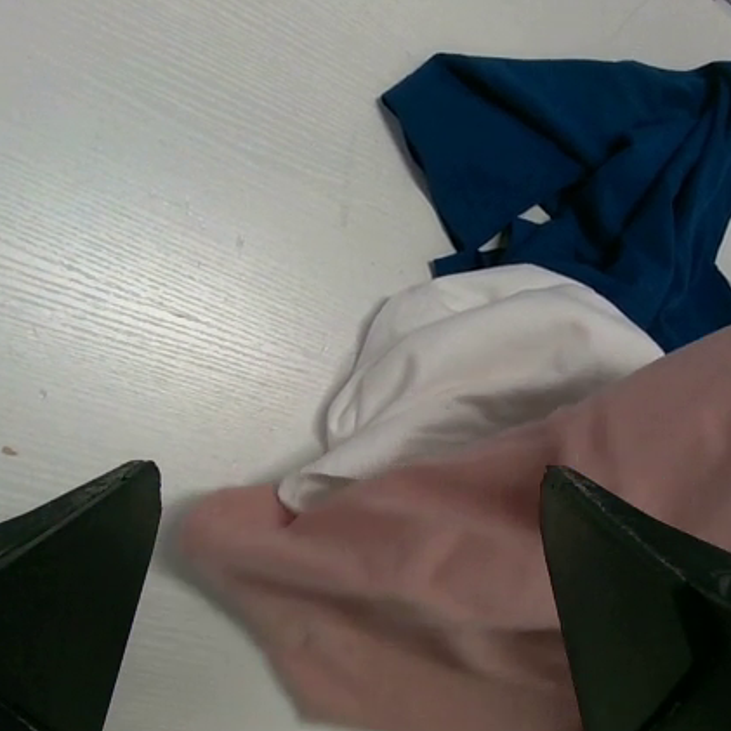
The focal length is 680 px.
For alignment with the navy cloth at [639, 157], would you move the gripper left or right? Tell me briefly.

Right, no doubt.

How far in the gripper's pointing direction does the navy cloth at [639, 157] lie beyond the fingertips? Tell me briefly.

Approximately 0.327 m.

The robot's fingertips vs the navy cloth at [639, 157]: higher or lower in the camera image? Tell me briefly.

In the camera image, the robot's fingertips appear lower than the navy cloth at [639, 157].

